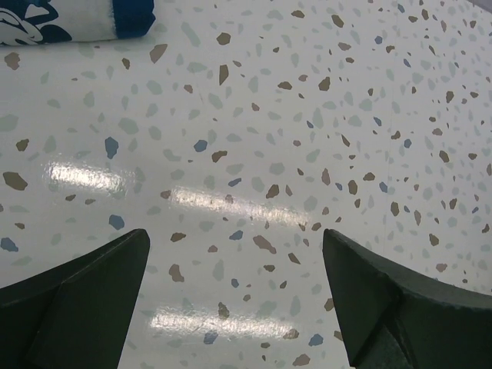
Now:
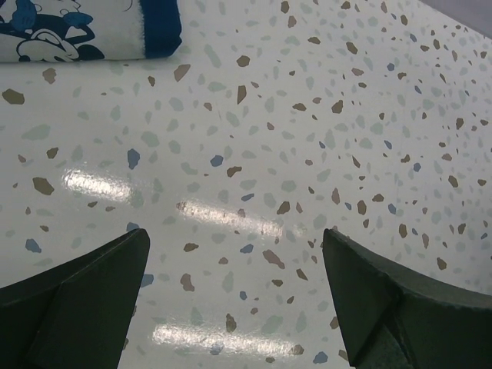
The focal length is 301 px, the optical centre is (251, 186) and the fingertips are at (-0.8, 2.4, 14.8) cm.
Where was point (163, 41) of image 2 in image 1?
[135, 19]
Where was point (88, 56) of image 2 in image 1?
[53, 38]
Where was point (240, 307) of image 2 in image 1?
[232, 295]
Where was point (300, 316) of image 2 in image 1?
[293, 300]
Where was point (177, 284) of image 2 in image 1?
[166, 275]
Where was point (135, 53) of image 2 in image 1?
[106, 33]
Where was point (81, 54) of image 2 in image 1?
[45, 36]
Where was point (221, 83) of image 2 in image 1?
[201, 63]
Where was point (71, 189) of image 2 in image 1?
[46, 183]
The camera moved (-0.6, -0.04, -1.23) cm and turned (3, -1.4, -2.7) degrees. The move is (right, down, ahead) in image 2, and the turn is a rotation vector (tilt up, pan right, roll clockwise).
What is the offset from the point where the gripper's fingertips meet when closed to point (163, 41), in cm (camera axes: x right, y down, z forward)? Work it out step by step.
Match in image 1: (135, 19)
Lens distortion: small
Without the rotation = (135, 19) rotated by (-3, 1.4, 2.7) degrees = (154, 36)
Shift in x = 154 − 163 = -9 px, too small to triangulate
Depth by eye ≈ 30.6 cm
Right of the camera ≈ -9.0 cm
Down from the camera ≈ -14.9 cm
Offset = (right, down, depth) − fingertips = (-9.0, -14.9, 30.6) − (-0.8, 2.4, 14.8) = (-8.2, -17.3, 15.8) cm
Between the fingers? no
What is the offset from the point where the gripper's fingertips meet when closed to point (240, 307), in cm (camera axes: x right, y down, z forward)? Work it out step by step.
Match in image 1: (232, 295)
Lens distortion: small
Without the rotation = (232, 295) rotated by (-3, 1.4, 2.7) degrees = (233, 312)
Shift in x = 233 − 240 = -7 px, too small to triangulate
Depth by eye ≈ 31.7 cm
Right of the camera = (x − centre x) × depth / focal length = (240 − 251) × 31.7 / 301 = -1.2 cm
Down from the camera = (y − centre y) × depth / focal length = (307 − 186) × 31.7 / 301 = 12.7 cm
Offset = (right, down, depth) − fingertips = (-1.2, 12.7, 31.7) − (-0.8, 2.4, 14.8) = (-0.4, 10.3, 16.9) cm
Between the fingers? no
